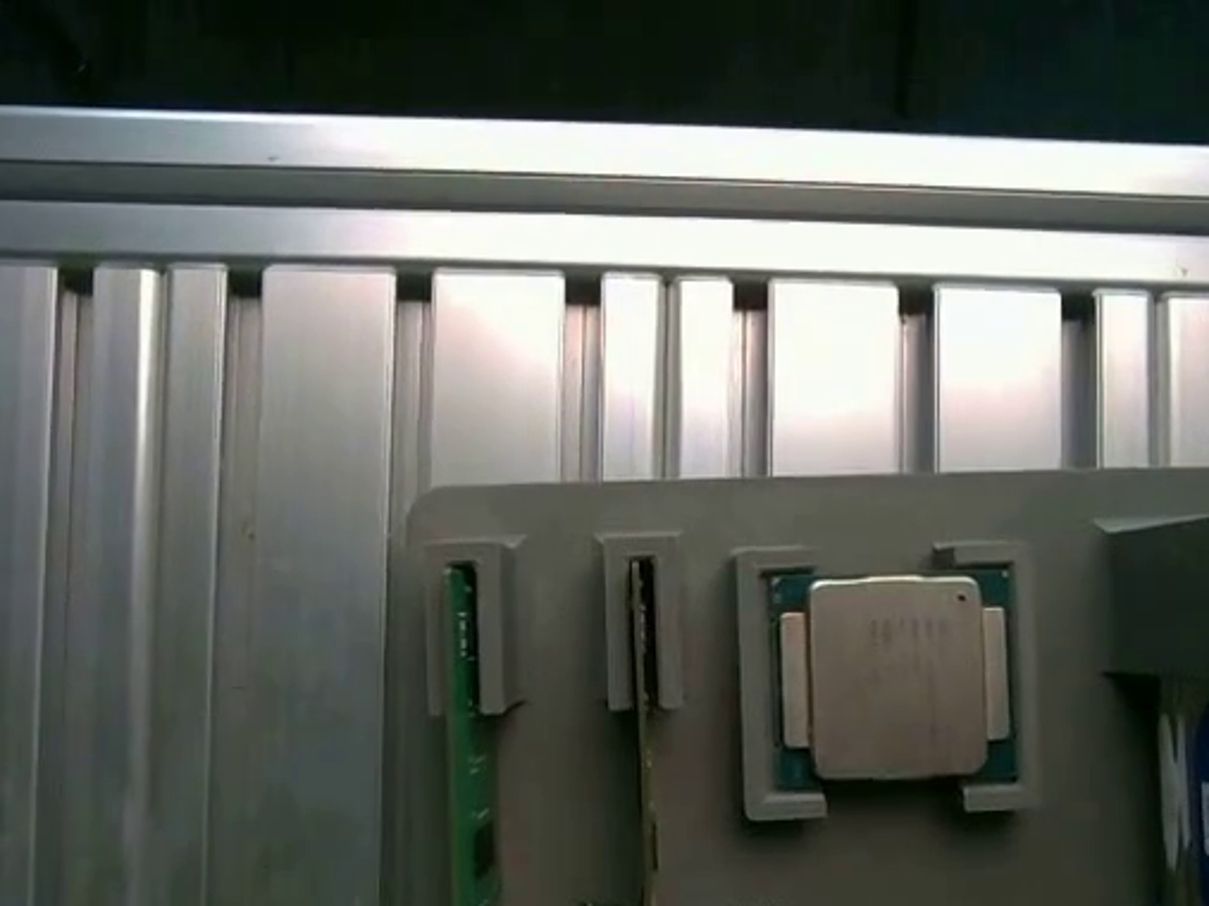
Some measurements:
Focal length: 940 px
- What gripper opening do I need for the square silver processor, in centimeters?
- 3.7 centimetres.
